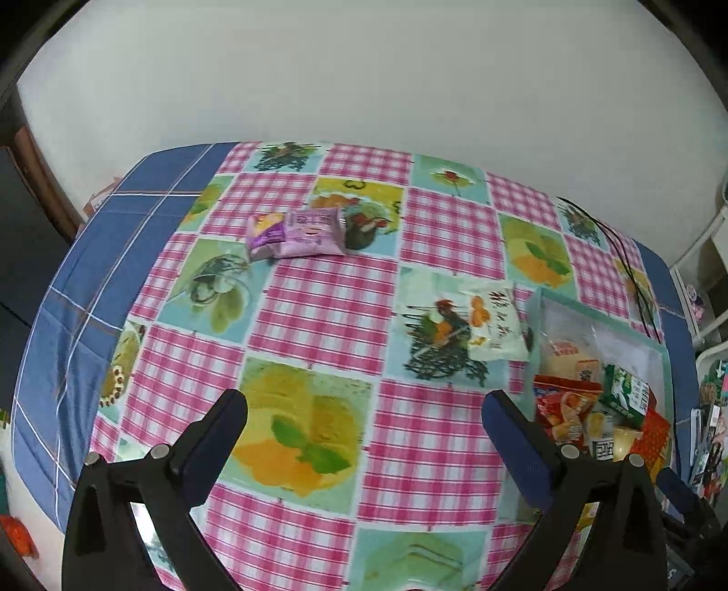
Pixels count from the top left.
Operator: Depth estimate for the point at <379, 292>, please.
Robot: 269 millimeters
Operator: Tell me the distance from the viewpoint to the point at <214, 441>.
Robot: 75 millimeters
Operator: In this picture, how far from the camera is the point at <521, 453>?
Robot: 72 millimeters
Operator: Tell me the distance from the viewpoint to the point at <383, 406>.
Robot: 221 millimeters
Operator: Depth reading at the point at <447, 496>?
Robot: 186 millimeters
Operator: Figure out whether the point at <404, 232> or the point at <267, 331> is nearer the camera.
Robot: the point at <267, 331>
